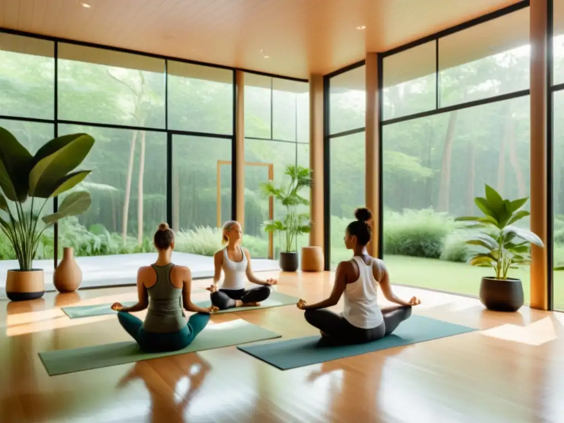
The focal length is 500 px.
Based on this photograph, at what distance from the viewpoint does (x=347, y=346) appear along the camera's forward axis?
351 centimetres

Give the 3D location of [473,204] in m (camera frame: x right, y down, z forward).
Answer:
(2.38, -0.09, 6.19)

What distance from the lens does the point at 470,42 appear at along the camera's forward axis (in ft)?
19.8

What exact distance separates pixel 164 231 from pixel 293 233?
195 inches

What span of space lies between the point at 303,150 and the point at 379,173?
178 cm

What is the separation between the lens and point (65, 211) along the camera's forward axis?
18.8ft

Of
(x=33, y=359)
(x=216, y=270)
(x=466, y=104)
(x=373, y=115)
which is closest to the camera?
(x=33, y=359)

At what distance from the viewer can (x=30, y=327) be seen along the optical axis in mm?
4234

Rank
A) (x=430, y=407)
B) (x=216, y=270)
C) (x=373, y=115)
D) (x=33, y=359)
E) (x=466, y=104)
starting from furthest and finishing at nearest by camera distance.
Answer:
(x=373, y=115), (x=466, y=104), (x=216, y=270), (x=33, y=359), (x=430, y=407)

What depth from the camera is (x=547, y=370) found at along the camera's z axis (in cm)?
305

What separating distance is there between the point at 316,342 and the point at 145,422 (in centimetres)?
162

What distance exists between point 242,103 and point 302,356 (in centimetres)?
541

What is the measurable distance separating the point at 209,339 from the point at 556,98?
4180 millimetres

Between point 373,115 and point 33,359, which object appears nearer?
point 33,359

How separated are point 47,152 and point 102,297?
173 cm

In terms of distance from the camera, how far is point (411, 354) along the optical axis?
133 inches

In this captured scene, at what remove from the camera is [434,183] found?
6.69 meters

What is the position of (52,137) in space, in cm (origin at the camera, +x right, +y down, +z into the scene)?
(-297, -96, 645)

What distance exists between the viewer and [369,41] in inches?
263

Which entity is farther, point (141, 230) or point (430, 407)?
point (141, 230)

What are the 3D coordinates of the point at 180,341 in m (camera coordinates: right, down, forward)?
(-0.68, 0.87, 3.34)

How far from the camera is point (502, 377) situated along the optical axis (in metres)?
2.91

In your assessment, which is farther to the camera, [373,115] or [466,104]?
[373,115]
